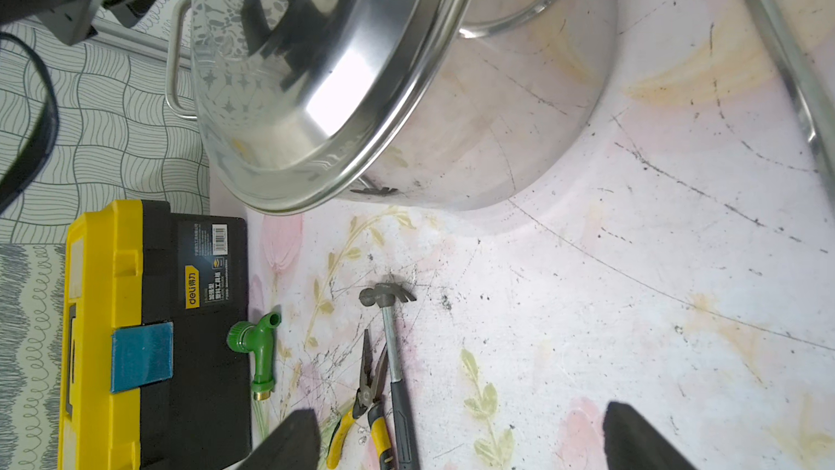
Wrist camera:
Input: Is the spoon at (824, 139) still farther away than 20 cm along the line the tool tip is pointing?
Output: Nope.
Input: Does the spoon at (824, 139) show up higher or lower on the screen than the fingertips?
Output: Higher.
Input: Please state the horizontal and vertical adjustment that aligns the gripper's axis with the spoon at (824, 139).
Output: 18.7 cm to the right, then 3.6 cm up.
